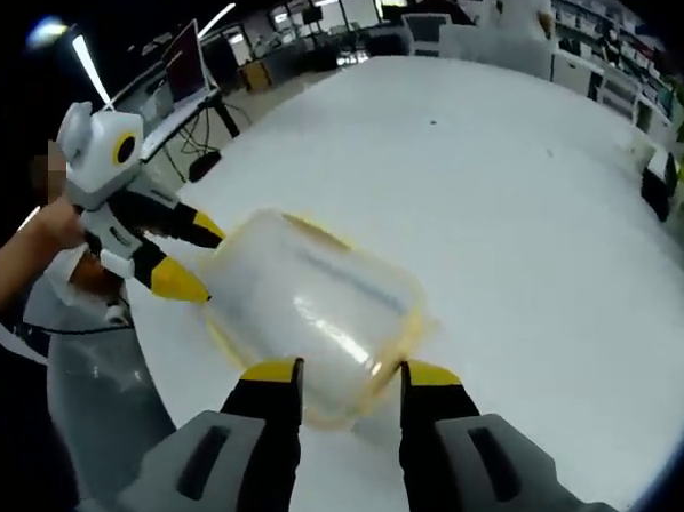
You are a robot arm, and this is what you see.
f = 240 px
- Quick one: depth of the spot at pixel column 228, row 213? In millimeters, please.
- 353 mm
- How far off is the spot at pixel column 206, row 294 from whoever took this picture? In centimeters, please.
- 16.1 cm
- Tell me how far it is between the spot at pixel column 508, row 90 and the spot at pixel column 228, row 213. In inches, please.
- 26.7 in
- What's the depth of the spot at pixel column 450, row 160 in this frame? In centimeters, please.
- 28.2 cm
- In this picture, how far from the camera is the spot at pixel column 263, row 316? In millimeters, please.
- 207 mm
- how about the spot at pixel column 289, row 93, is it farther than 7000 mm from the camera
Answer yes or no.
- No
